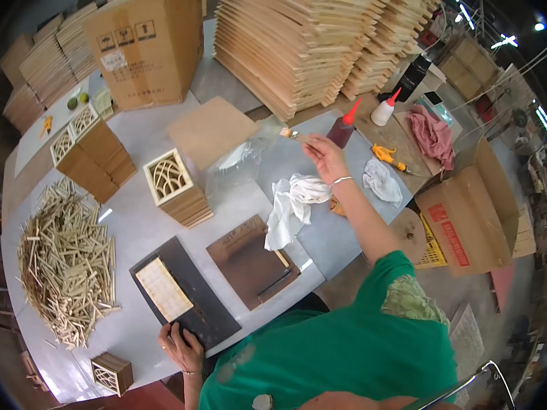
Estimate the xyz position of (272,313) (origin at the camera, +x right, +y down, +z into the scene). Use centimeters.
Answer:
(-0.2, 24.0, 42.4)

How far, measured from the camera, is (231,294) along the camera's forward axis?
0.43 metres

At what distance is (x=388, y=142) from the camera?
671 mm

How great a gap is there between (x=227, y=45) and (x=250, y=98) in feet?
0.71

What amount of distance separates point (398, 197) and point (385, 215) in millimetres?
76

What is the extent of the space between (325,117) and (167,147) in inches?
19.55

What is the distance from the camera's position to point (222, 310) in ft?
1.37

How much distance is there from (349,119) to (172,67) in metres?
0.50

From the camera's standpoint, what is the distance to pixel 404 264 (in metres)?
0.29

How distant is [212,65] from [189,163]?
0.48 metres

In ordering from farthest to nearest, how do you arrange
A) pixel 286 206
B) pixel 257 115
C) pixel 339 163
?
pixel 257 115 > pixel 286 206 > pixel 339 163

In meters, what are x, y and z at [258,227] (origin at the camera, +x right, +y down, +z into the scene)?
(-0.035, 0.051, 0.476)

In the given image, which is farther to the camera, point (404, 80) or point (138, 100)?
point (404, 80)

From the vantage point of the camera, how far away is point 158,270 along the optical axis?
1.382ft

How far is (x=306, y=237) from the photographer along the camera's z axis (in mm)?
502

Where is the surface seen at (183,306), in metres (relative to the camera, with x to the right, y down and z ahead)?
(-0.203, 0.230, 0.402)

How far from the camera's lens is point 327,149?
0.44m

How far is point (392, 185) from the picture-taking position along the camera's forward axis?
55.7 cm

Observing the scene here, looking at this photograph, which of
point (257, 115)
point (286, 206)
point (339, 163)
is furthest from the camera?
point (257, 115)

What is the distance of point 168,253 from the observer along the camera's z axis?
17.33 inches

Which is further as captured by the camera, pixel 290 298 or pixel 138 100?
pixel 138 100

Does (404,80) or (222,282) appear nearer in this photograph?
(222,282)

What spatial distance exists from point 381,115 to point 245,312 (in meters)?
0.74
